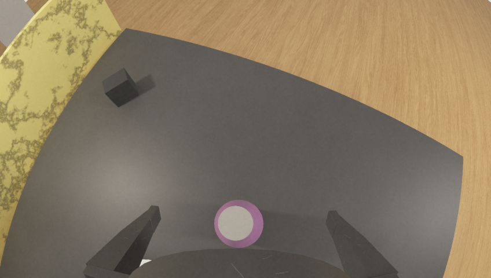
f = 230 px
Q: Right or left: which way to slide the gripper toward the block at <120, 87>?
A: Pretty sure it's left.
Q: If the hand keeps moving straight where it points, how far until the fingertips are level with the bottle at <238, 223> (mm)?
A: 47 millimeters in the pointing direction.
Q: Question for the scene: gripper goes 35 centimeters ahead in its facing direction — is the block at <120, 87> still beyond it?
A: no
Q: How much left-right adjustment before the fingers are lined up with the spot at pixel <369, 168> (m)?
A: About 0.203 meters to the right, I think.
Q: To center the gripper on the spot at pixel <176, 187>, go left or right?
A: The spot at pixel <176, 187>? left.
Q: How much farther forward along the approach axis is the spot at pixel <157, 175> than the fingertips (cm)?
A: That'd be 20.5 centimeters.
